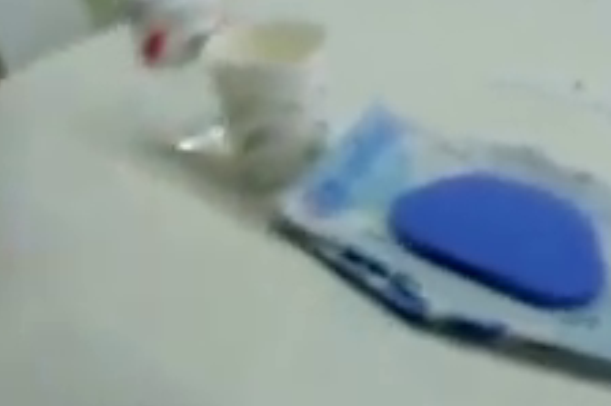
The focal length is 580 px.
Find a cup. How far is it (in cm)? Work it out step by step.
Location: (263, 66)
Edge pixels: (220, 104), (324, 101)
Size in the image = √((324 − 220)² + (104 − 101)²) = 104 px
Physical size ≈ 5.5 cm
Depth = focal length × physical size ÷ size in the image = 580 × 5.5 ÷ 104 = 30.7 cm
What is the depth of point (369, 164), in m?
0.309
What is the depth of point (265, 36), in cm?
32.7
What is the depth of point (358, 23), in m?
0.537
